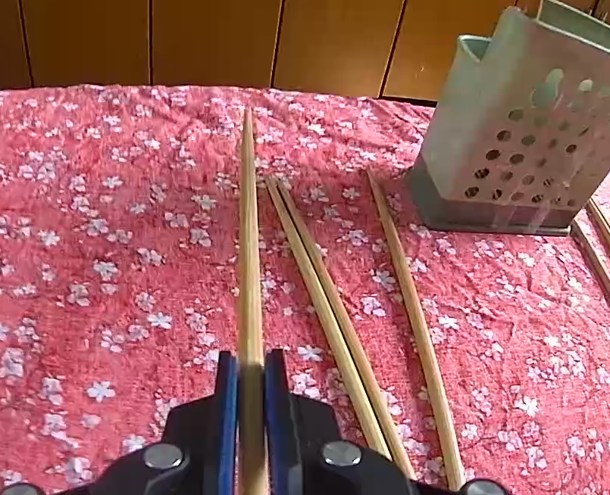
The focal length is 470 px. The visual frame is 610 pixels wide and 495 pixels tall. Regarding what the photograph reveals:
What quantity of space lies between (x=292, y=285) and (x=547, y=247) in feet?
0.620

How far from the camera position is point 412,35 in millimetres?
1374

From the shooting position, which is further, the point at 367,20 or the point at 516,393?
the point at 367,20

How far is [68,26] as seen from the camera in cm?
110.2

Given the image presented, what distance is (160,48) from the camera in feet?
4.073

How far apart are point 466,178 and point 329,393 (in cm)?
14.4

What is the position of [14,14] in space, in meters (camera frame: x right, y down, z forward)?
(-0.806, -0.678, 1.013)

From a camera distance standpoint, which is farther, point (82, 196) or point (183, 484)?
point (82, 196)

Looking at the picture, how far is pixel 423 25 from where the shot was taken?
4.442ft

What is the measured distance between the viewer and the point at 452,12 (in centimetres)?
132.6

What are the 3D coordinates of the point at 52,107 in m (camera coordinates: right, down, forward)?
(-0.183, -0.105, 0.296)

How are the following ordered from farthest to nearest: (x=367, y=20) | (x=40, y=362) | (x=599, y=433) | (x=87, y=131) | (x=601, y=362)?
(x=367, y=20) → (x=87, y=131) → (x=601, y=362) → (x=599, y=433) → (x=40, y=362)

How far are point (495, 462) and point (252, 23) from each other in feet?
4.348

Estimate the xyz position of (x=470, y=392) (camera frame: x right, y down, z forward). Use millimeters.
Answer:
(82, 69, 209)

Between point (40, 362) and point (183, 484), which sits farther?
point (40, 362)

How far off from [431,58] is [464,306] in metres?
1.429

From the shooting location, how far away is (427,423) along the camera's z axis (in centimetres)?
19.6

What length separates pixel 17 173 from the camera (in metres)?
0.245

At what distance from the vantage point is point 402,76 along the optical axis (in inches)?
59.05

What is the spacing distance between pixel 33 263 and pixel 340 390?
163mm

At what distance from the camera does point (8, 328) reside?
18.1cm

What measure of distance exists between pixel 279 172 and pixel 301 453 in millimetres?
223

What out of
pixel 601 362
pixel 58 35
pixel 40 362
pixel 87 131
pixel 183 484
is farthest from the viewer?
pixel 58 35
